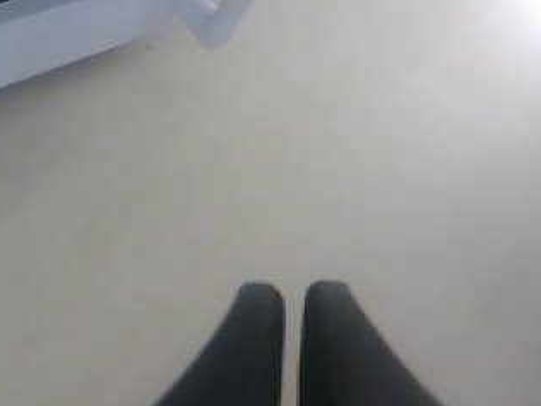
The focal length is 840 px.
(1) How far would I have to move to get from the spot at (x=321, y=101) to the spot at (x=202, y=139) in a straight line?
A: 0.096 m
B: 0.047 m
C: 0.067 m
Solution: A
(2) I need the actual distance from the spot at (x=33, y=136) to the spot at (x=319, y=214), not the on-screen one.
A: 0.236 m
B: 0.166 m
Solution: B
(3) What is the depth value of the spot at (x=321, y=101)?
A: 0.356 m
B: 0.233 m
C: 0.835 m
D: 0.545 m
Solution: D
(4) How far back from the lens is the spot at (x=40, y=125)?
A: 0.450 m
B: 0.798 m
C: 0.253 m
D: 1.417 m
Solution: A
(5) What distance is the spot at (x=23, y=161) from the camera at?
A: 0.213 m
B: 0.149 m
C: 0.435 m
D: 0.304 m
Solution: C
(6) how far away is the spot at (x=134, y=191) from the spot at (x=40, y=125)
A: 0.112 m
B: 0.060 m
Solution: B
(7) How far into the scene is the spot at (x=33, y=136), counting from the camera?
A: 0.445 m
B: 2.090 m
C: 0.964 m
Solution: A
